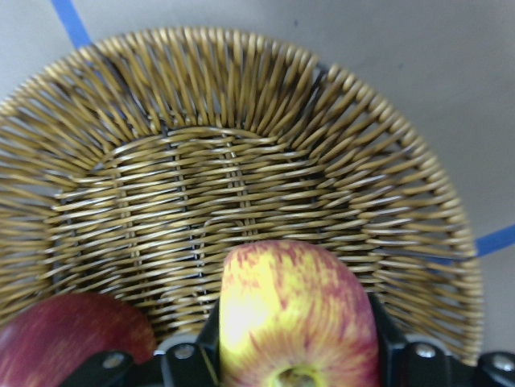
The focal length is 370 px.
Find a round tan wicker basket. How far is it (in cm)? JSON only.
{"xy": [163, 148], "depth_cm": 20.6}
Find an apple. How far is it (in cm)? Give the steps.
Position in the image: (298, 324)
Edges: (220, 313), (372, 313)
Apparent size = 372 - 220 = 152 px
Actual size ≈ 5.1 cm
Distance from the camera = focal length · actual size / apparent size = 370 · 5.1 / 152 = 12.4 cm
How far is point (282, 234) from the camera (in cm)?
20.6
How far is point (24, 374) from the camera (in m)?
0.144
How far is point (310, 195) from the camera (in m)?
0.202
